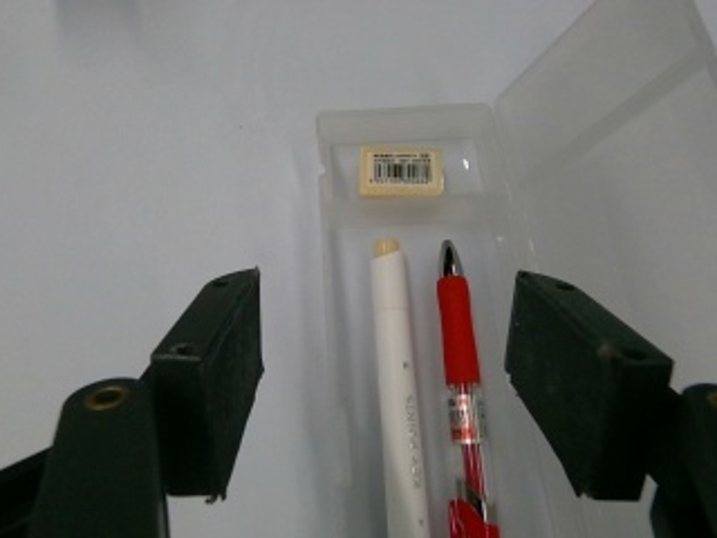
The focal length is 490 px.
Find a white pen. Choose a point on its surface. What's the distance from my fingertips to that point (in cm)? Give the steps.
Where the fingertips would meet: at (376, 297), depth ≈ 11.2 cm
White pen: at (395, 337), depth ≈ 16.9 cm
Forward = object depth - fingertip depth = 16.9 - 11.2 = 5.7 cm
Right of the fingertips ≈ 1.1 cm
Down from the fingertips ≈ 1.7 cm
Straight-line distance = √(forward² + right² + down²) = √(5.7² + 1.1² + 1.7²) = 6.0 cm
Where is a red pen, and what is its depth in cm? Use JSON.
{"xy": [462, 337], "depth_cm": 16.8}
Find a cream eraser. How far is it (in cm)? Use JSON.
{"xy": [402, 171], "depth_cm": 19.1}
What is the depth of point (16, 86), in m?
0.229
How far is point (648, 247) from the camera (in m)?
0.131
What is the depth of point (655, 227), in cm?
13.0
